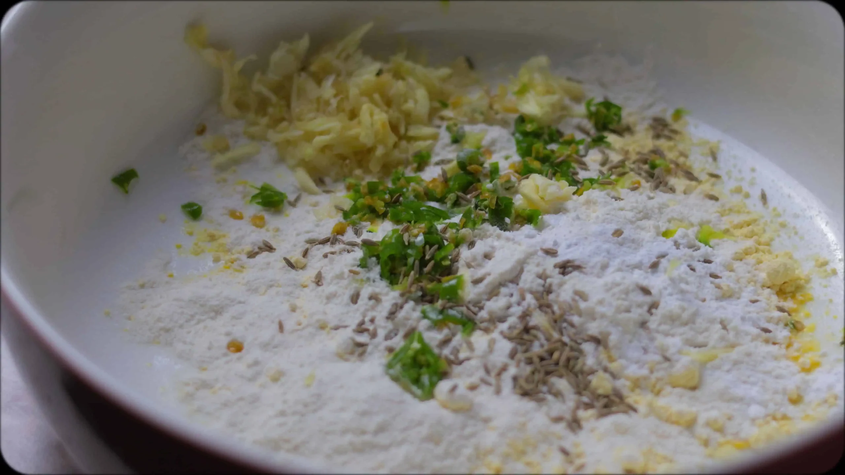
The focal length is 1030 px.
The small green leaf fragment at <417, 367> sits 0.21 m from the camera.
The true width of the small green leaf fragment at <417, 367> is 0.01 m.
